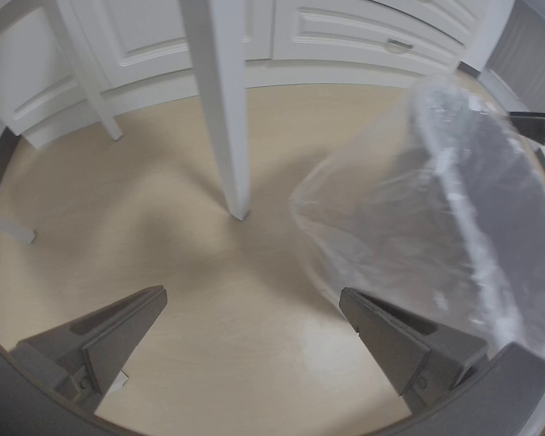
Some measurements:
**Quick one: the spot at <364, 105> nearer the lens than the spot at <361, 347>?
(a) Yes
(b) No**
(b)

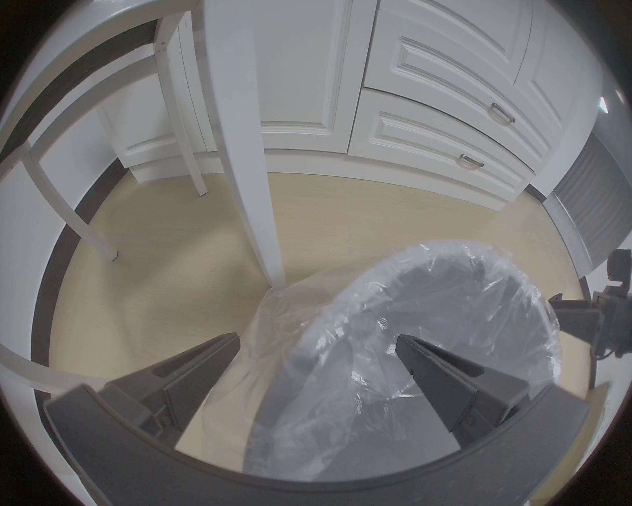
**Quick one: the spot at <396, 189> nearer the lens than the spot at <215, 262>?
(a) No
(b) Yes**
(a)

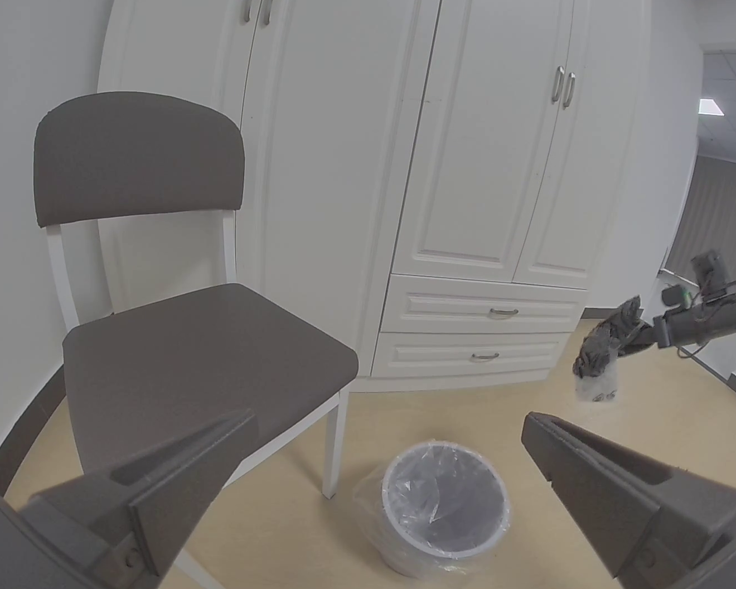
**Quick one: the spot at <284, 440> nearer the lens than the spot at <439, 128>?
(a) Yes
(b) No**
(a)

